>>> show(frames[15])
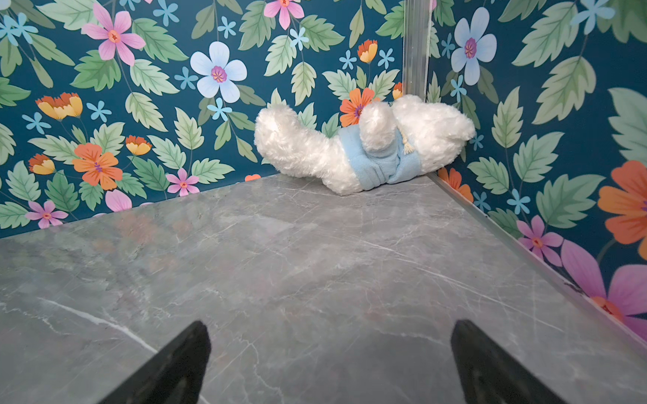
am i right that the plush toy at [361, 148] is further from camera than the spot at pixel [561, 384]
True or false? True
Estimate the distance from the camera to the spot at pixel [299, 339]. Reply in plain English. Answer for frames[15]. Seen from the camera, the spot at pixel [299, 339] lies at a depth of 22.7cm.
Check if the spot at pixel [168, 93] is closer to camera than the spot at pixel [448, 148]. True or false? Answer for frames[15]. False
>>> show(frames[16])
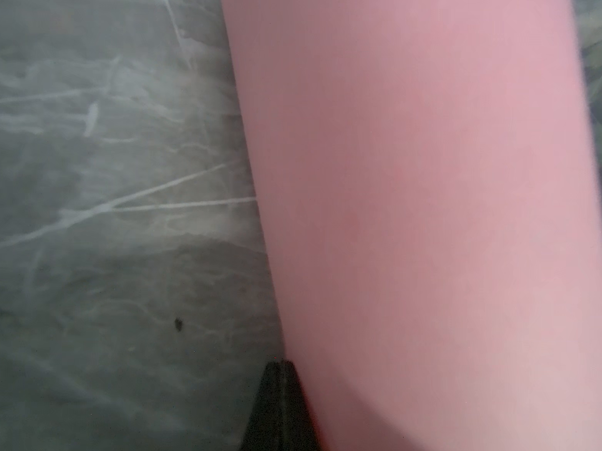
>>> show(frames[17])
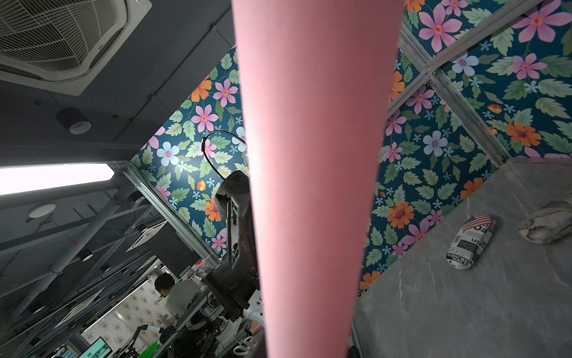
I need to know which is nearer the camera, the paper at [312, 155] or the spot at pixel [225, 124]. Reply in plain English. Between the paper at [312, 155] and the spot at pixel [225, 124], the lens is nearest to the paper at [312, 155].
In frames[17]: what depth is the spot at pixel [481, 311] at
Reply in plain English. The spot at pixel [481, 311] is at a depth of 42.3cm.
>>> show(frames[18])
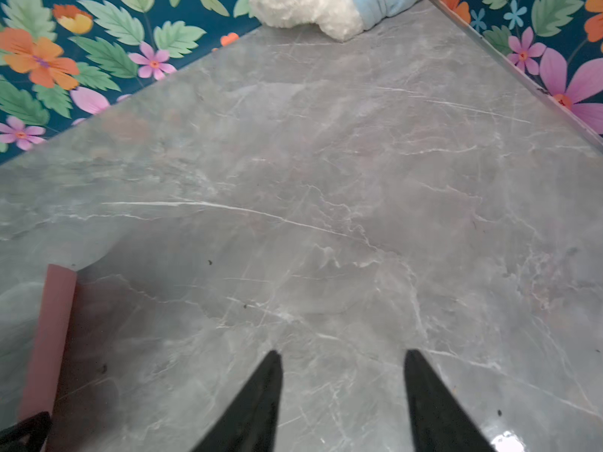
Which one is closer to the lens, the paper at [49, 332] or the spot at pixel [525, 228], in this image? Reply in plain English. Between the paper at [49, 332] and the spot at pixel [525, 228], the one that comes first in depth is the spot at pixel [525, 228].
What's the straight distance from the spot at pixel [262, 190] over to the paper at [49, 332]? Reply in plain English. The spot at pixel [262, 190] and the paper at [49, 332] are 23.8cm apart.
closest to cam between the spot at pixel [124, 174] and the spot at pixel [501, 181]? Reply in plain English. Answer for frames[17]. In the comparison between the spot at pixel [124, 174] and the spot at pixel [501, 181], the closer to the camera is the spot at pixel [501, 181].
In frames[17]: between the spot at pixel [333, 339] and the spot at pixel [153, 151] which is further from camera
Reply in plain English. Given the spot at pixel [333, 339] and the spot at pixel [153, 151], the farther one from the lens is the spot at pixel [153, 151].
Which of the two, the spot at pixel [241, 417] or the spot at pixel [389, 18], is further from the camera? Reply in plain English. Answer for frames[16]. Looking at the spot at pixel [241, 417] and the spot at pixel [389, 18], the one further back is the spot at pixel [241, 417].
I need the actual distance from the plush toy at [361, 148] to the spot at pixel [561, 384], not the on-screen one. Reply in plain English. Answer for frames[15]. The spot at pixel [561, 384] lies at a distance from the plush toy at [361, 148] of about 26.1cm.
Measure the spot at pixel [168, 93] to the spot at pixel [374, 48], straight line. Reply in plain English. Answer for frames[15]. The segment joining the spot at pixel [168, 93] and the spot at pixel [374, 48] has a length of 35.2cm.
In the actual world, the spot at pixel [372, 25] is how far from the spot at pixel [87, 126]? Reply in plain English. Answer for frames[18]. The actual distance between the spot at pixel [372, 25] and the spot at pixel [87, 126] is close to 47.5cm.
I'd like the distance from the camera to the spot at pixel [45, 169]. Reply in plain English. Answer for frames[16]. The distance between the camera and the spot at pixel [45, 169] comes out to 7.3cm.
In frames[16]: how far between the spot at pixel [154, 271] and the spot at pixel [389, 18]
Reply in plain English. The estimated distance from the spot at pixel [389, 18] to the spot at pixel [154, 271] is 9.4cm.
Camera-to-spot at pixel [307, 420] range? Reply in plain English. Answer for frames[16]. The camera depth at the spot at pixel [307, 420] is 6.7cm.
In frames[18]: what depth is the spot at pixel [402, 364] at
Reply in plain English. Relative to the camera, the spot at pixel [402, 364] sits at a depth of 21.6cm.
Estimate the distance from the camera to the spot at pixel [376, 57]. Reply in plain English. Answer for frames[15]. Seen from the camera, the spot at pixel [376, 57] lies at a depth of 42.8cm.
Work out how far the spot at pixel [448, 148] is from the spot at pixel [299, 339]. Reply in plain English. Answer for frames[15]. The straight-line distance between the spot at pixel [448, 148] and the spot at pixel [299, 339] is 28.5cm.
